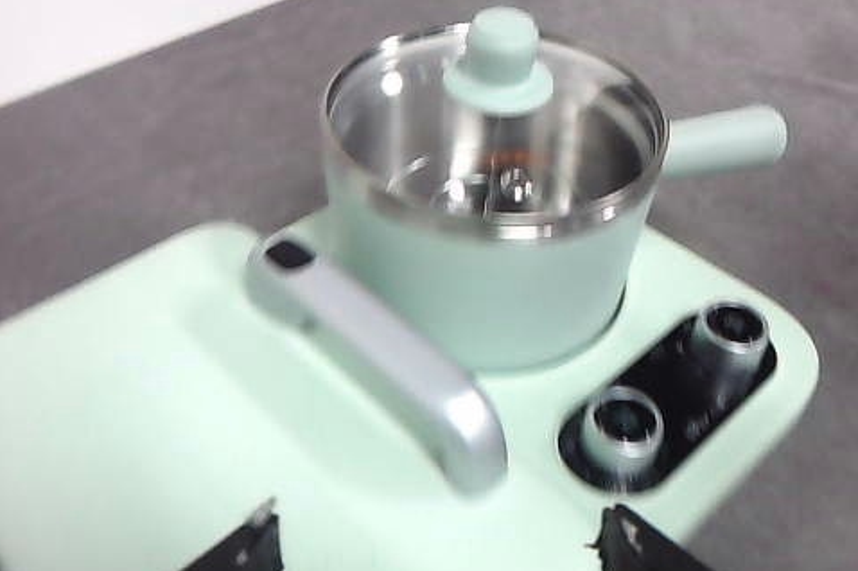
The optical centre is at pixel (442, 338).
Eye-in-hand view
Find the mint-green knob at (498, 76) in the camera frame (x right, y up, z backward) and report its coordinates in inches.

0.9, 4.4, -13.6

